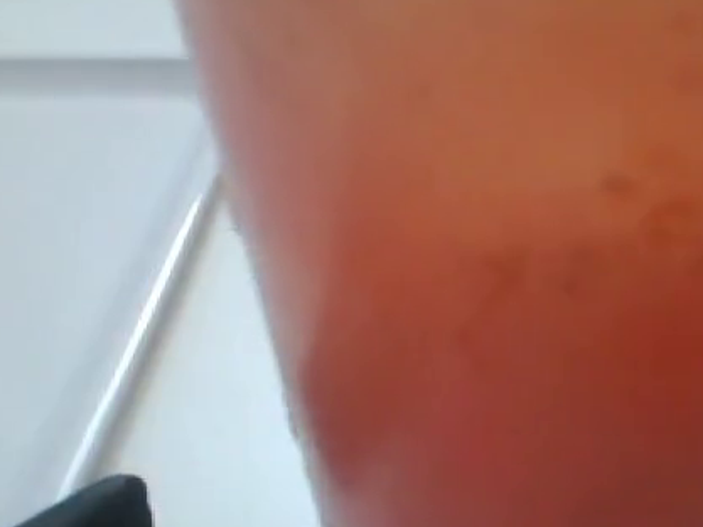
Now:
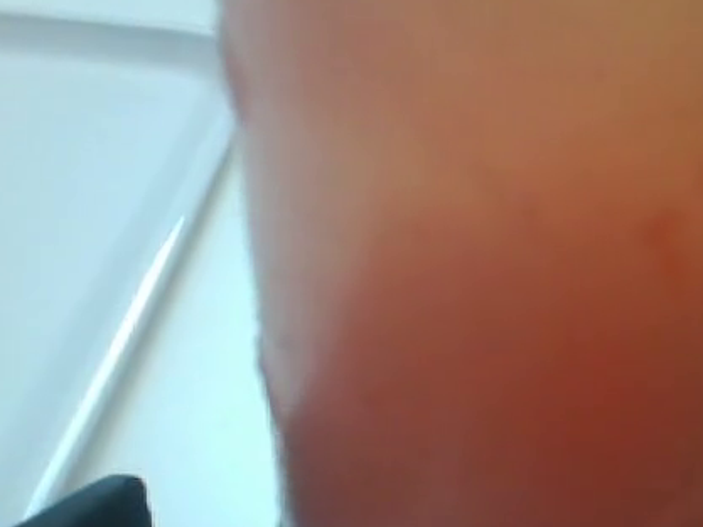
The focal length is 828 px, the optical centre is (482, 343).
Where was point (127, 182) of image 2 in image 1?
[127, 208]
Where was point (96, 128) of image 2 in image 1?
[100, 159]
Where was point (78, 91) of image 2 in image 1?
[83, 125]
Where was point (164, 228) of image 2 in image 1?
[160, 248]
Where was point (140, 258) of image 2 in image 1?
[139, 278]
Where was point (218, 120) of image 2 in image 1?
[208, 140]
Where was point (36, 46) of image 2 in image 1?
[45, 85]
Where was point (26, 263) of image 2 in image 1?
[40, 292]
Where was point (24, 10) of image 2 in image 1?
[33, 52]
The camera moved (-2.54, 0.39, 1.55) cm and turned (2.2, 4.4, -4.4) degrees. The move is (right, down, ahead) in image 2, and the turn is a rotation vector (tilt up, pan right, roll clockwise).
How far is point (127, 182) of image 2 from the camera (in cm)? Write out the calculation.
In image 1: (127, 208)
Lens distortion: small
Without the rotation = (127, 208) rotated by (-2.2, -4.4, 4.4) degrees = (62, 206)
Shift in x = 62 - 127 = -65 px
Pixels from centre = 62 - 482 = -420 px
Depth = (focal length * move right - pixels from centre * move ahead) / shift = (828 * (-2.54) - (-420) * 1.55) / (-65) = (-2103.12 - (-651)) / (-65) = -1452.12 / (-65) = 22.3 cm
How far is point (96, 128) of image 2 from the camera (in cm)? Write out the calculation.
In image 1: (100, 159)
Lens distortion: small
Without the rotation = (100, 159) rotated by (-2.2, -4.4, 4.4) degrees = (38, 154)
Shift in x = 38 - 96 = -58 px
Pixels from centre = 38 - 482 = -444 px
Depth = (focal length * move right - pixels from centre * move ahead) / shift = (828 * (-2.54) - (-444) * 1.55) / (-58) = (-2103.12 - (-688.2)) / (-58) = -1414.92 / (-58) = 24.4 cm
